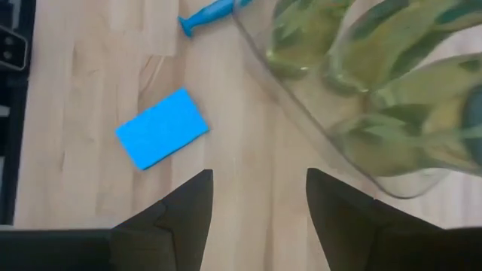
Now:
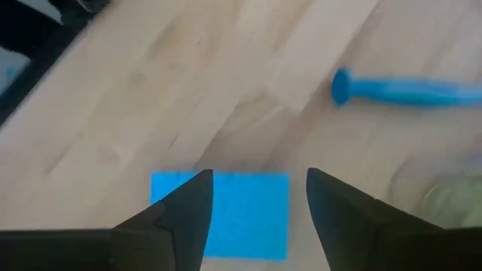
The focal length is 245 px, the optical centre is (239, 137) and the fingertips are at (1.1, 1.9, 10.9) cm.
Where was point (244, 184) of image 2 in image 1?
[164, 106]
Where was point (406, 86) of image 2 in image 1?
[214, 5]
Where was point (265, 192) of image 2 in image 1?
[177, 103]
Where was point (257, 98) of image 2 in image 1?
[148, 61]
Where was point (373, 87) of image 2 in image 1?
[199, 16]
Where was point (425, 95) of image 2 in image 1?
[227, 4]
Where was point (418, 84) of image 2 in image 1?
[220, 1]
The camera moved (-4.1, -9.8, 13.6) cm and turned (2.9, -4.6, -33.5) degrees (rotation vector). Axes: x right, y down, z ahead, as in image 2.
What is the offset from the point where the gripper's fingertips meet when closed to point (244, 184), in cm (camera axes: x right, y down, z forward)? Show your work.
Same point in image 1: (164, 106)
Lens distortion: small
Corrected for the turn = (164, 106) rotated by (-2.9, 4.6, 33.5) degrees = (210, 89)
Disparity in y = 89 - 184 = -95 px
Pixels from centre = 89 - 137 = -48 px
Depth = (focal length · move down - pixels from centre · move ahead) / disparity = (245 · (-9.8) - (-48) · 13.6) / (-95) = (-2401 - (-652.8)) / (-95) = -1748.2 / (-95) = 18.4 cm
Right of the camera = (x - centre x) · depth / focal length = (244 - 239) · 18.4 / 245 = 0.4 cm
Down from the camera = (y - centre y) · depth / focal length = (184 - 137) · 18.4 / 245 = 3.5 cm
From the fingertips = (right, down, depth) - fingertips = (0.4, 3.5, 18.4) - (1.1, 1.9, 10.9) = (-0.7, 1.6, 7.5) cm
Would the fingertips close on that exact spot? no
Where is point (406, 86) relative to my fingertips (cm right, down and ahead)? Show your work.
Same point in image 1: (214, 5)
Lens distortion: small
Corrected for the turn = (214, 5) rotated by (-2.9, 4.6, 33.5) degrees = (305, 33)
Disparity in x = 305 - 406 = -101 px
Pixels from centre = 305 - 239 = 66 px
Depth = (focal length · move right - pixels from centre · move ahead) / disparity = (245 · (-4.1) - 66 · 13.6) / (-101) = (-1004.5 - 897.6) / (-101) = -1902.1 / (-101) = 18.8 cm
Right of the camera ≈ 13.0 cm
Down from the camera ≈ -4.0 cm
From the fingertips = (right, down, depth) - fingertips = (13.0, -4.0, 18.8) - (1.1, 1.9, 10.9) = (11.9, -5.9, 7.9) cm
Would the fingertips close on that exact spot? no
